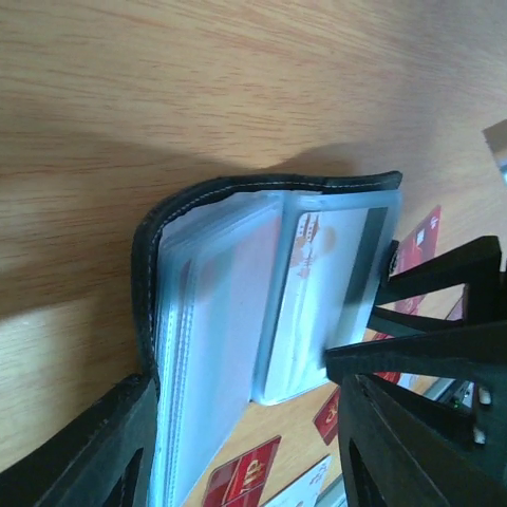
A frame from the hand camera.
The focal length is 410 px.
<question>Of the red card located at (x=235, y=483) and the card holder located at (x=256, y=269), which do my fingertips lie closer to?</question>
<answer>card holder</answer>
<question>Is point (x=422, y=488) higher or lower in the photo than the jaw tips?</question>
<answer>lower</answer>
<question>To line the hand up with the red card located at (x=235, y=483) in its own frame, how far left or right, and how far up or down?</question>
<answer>7 mm to the left; 129 mm down</answer>
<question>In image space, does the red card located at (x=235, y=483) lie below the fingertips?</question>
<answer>yes</answer>
